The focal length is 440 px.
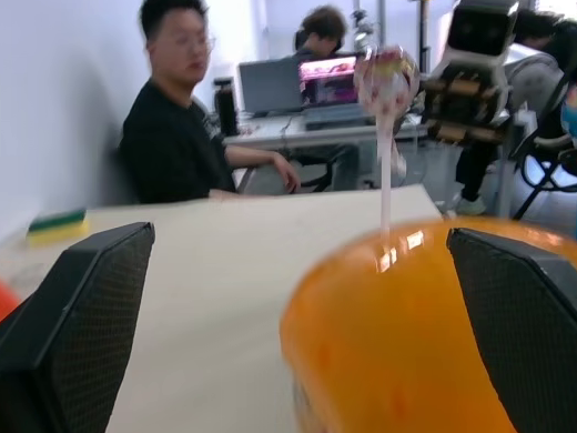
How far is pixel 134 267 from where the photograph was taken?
3.43 inches

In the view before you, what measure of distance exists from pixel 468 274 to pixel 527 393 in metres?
0.03

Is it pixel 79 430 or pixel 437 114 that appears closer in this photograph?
pixel 79 430

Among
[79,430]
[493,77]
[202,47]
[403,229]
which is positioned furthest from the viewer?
[202,47]

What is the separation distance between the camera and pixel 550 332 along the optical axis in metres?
0.07

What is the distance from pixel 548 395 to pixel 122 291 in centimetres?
7.3

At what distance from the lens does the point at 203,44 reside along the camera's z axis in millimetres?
1064

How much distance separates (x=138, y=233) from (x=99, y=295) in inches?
0.95

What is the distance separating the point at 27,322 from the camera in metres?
0.06

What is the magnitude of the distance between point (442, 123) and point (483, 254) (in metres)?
0.29

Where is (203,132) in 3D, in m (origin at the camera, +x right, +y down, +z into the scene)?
(-0.233, -0.230, 1.188)

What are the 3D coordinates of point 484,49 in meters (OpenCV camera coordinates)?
(0.147, -0.126, 0.330)

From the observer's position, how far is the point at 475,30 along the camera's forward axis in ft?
1.07

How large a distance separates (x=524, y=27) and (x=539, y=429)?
34.0 cm

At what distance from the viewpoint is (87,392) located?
6.6 centimetres

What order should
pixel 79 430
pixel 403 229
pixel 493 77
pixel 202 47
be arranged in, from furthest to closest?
pixel 202 47
pixel 493 77
pixel 403 229
pixel 79 430

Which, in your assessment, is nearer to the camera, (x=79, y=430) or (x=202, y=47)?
(x=79, y=430)

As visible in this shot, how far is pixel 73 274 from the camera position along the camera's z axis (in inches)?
2.68

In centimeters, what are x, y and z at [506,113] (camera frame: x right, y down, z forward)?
(17.2, -8.2, 34.9)

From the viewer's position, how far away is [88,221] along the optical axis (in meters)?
0.86

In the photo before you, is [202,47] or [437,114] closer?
[437,114]

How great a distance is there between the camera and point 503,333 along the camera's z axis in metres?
0.08

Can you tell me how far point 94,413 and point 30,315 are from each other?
2.0 cm
